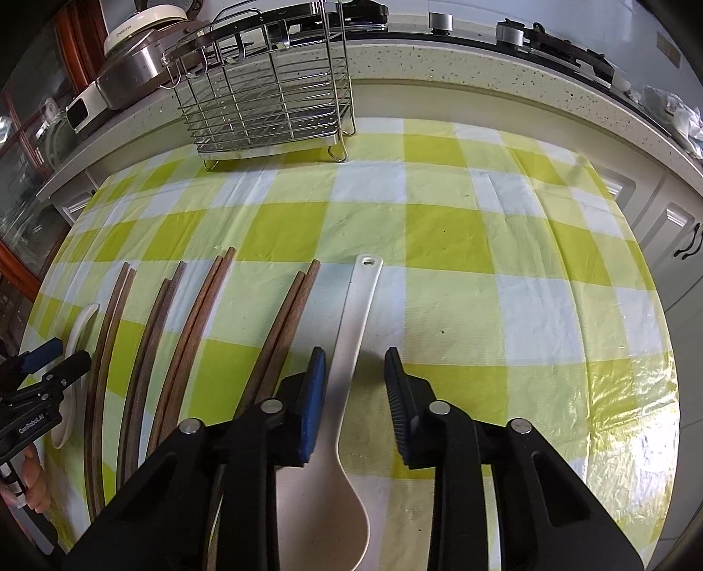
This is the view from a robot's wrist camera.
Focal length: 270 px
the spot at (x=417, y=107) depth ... 0.248 meters
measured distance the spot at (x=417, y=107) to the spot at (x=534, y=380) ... 0.286 meters
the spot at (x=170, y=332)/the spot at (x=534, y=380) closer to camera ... The spot at (x=534, y=380)
